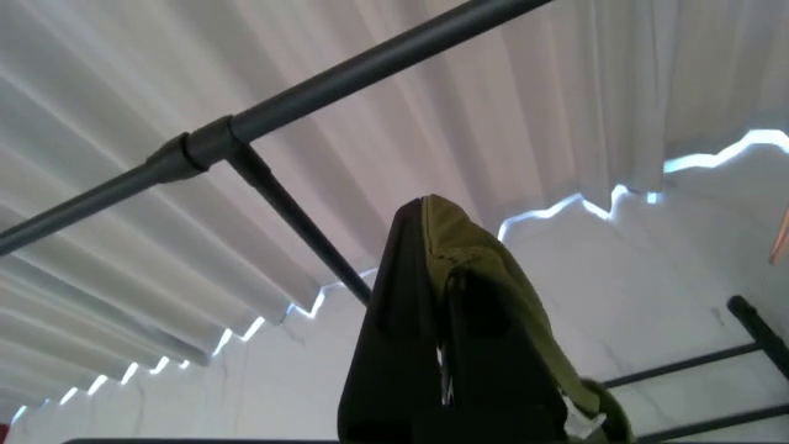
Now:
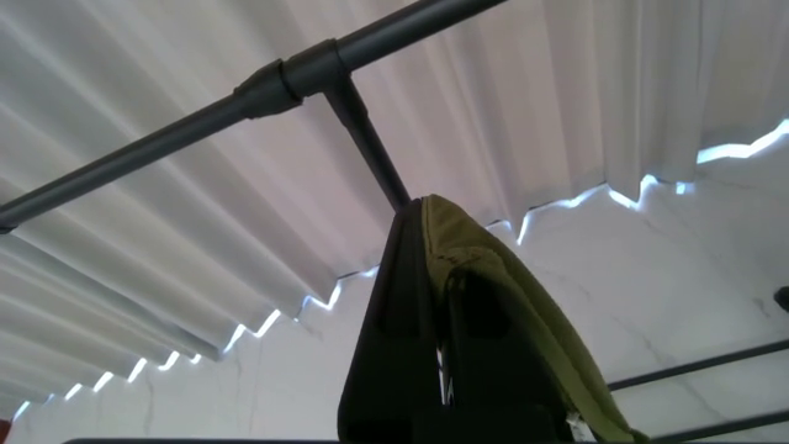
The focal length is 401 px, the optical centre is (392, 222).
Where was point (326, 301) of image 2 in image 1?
[308, 309]
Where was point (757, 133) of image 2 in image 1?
[723, 144]
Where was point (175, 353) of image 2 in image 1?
[165, 358]
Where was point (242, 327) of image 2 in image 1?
[229, 332]
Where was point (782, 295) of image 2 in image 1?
[734, 303]
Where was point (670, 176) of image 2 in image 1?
[639, 186]
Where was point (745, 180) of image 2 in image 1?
[710, 191]
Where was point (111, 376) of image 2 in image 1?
[105, 379]
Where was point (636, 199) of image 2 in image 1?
[608, 209]
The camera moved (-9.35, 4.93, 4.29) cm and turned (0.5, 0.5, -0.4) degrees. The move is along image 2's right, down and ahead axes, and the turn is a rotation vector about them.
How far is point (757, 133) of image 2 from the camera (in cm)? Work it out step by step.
In image 1: (723, 144)
Lens distortion: small
With the camera's turn undone = (723, 144) rotated by (-0.5, -0.5, 0.4) degrees = (717, 150)
Shift in x = 717 - 757 = -40 px
Pixels from centre = 717 - 392 = 325 px
Depth = (focal length · move right - pixels from centre · move ahead) / shift = (401 · (-9.35) - 325 · 4.29) / (-40) = (-3749.35 - 1394.25) / (-40) = -5143.6 / (-40) = 128.6 cm
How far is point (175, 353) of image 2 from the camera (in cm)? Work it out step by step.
In image 1: (165, 358)
Lens distortion: small
With the camera's turn undone = (165, 358) rotated by (-0.5, -0.5, 0.4) degrees = (159, 361)
Shift in x = 159 - 175 = -16 px
Pixels from centre = 159 - 392 = -233 px
Depth = (focal length · move right - pixels from centre · move ahead) / shift = (401 · (-9.35) - (-233) · 4.29) / (-16) = (-3749.35 - (-999.57)) / (-16) = -2749.78 / (-16) = 171.9 cm
